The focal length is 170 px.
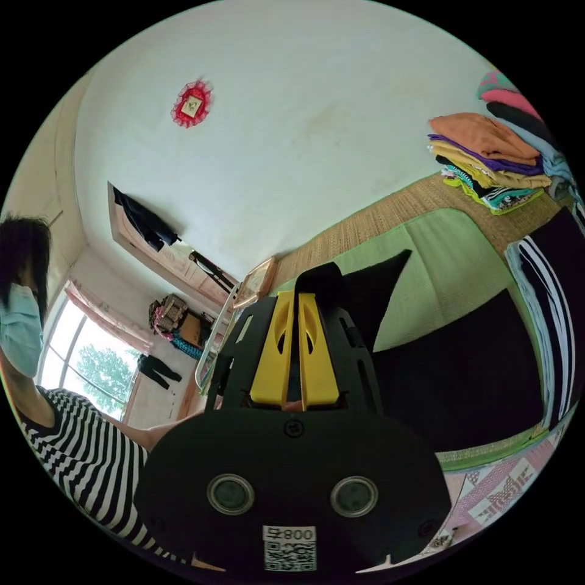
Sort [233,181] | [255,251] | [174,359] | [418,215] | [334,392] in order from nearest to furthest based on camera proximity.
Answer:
[334,392]
[418,215]
[233,181]
[255,251]
[174,359]

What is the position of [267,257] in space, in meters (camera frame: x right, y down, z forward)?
(-0.224, -0.326, 1.353)

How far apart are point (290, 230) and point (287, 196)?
239mm

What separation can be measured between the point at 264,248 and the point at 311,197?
0.562 m

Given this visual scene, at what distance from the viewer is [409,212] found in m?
0.587

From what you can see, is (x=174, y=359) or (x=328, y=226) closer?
(x=328, y=226)

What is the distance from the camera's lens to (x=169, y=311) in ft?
7.696

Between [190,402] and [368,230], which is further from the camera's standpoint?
[190,402]

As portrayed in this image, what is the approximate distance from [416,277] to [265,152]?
35.67 inches

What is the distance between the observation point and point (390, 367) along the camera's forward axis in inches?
14.07

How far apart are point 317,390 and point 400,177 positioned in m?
1.017

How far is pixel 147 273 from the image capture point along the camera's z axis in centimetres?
213.9

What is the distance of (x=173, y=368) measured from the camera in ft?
9.427

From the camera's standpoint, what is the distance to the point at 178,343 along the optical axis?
2.655 metres

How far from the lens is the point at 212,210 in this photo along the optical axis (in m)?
1.074

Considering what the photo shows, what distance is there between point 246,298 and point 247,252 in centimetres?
41.9

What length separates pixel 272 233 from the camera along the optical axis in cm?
114.8

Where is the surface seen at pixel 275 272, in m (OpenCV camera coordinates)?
(-0.146, -0.185, 1.247)

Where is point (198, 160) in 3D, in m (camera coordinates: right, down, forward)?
(-0.599, -0.850, 0.759)

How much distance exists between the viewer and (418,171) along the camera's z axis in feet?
1.914

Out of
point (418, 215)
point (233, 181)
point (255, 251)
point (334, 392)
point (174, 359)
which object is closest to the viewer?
point (334, 392)

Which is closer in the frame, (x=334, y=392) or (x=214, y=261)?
(x=334, y=392)

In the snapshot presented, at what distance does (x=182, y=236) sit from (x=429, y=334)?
1854mm
